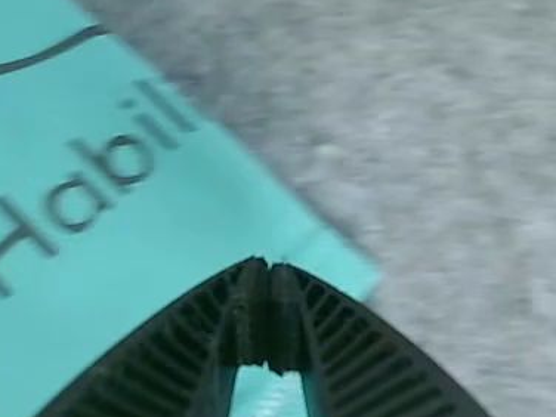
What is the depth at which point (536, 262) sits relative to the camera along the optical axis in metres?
0.177

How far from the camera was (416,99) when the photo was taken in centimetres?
17.9

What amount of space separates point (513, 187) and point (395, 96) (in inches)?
1.58

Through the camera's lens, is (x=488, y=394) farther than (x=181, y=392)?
Yes

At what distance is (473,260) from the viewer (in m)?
0.178

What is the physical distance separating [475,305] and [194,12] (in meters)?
0.110

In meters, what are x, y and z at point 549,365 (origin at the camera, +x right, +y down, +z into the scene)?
(0.071, 0.041, 0.176)

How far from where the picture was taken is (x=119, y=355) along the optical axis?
100 mm

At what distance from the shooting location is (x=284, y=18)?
181 millimetres

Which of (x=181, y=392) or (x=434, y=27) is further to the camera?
(x=434, y=27)

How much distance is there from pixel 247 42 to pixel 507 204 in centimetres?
8.3

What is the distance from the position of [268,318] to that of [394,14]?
0.099m

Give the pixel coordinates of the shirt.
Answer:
(33, 243)

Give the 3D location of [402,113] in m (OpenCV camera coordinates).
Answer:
(0.034, -0.026, 0.179)

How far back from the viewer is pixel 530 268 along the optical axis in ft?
0.580

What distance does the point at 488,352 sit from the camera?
0.177 m

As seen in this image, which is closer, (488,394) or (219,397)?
(219,397)

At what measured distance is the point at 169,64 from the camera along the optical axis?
18.3 centimetres
